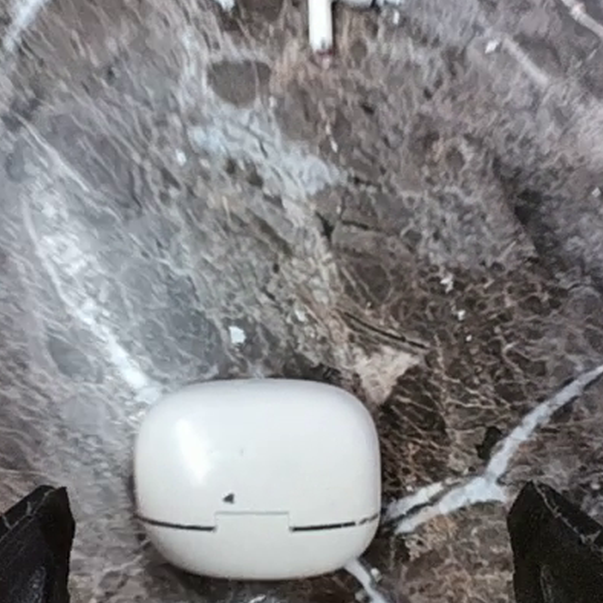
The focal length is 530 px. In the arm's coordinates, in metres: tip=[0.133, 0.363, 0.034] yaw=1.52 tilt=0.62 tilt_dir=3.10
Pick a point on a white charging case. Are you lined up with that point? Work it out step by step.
White charging case: at (259, 470)
Going straight down, the gripper lands at: (291, 522)
Error right in the image ≈ -0.007 m
Error up in the image ≈ 0.011 m
Image right, in the arm's axes = (cos(yaw), sin(yaw)) = (cos(1.52), sin(1.52)) = (0.051, 0.999)
Image up, in the arm's axes = (-sin(yaw), cos(yaw)) = (-0.999, 0.051)
Move = error right × image right + error up × image up = -0.007 × (0.051, 0.999) + 0.011 × (-0.999, 0.051) = (-0.011, -0.006) m
Target = tip + move = (0.133, 0.363) + (-0.011, -0.006) = (0.122, 0.357) m
Distance to move = √((-0.011)² + (-0.006)²) = 0.013 m
Lined up (within 0.02 m)? 0.013 < 0.02, so yes
